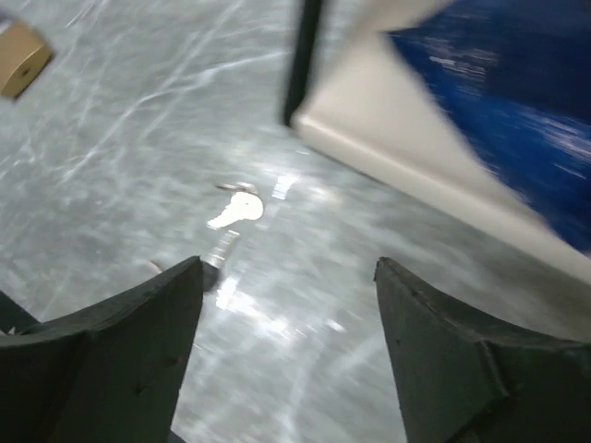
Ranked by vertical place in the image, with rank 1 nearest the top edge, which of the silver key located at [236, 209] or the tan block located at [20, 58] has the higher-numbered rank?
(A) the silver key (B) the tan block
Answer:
(A)
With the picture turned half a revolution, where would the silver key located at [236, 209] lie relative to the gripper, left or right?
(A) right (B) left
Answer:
(A)
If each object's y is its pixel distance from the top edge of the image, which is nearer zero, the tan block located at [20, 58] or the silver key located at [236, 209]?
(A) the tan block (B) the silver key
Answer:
(A)
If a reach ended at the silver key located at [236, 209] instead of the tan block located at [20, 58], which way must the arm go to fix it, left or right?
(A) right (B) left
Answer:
(B)
